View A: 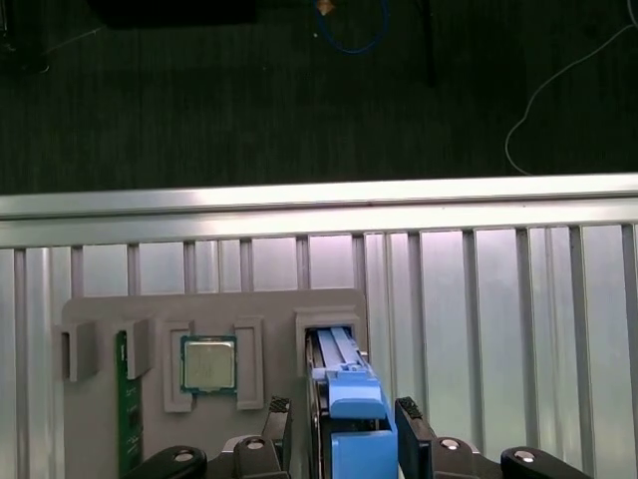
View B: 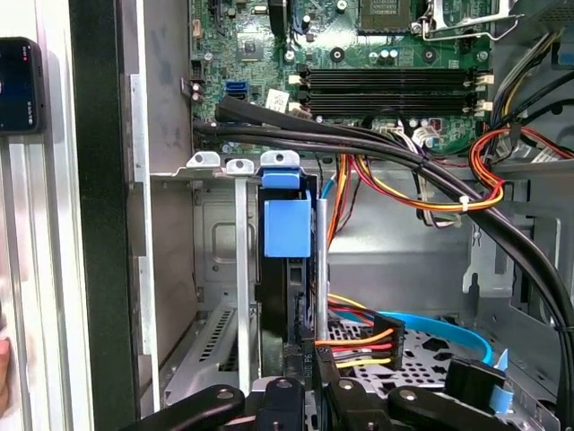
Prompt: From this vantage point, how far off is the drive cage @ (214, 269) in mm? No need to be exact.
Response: 322

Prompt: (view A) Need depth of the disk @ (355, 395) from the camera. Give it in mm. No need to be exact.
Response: 129

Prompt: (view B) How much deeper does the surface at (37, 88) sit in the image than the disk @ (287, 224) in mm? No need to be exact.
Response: 140

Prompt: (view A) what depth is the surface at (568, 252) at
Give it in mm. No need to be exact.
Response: 285

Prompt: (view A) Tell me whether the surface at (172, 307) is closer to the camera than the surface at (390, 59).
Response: yes

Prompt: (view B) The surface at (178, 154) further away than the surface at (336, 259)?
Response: no

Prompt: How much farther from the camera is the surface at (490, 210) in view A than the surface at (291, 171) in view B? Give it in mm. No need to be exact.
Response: 126

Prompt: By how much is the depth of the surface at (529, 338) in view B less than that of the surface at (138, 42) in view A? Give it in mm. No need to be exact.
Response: 842

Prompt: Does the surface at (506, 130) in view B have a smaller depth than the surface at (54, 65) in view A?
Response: yes

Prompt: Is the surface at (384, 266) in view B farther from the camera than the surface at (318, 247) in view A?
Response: yes

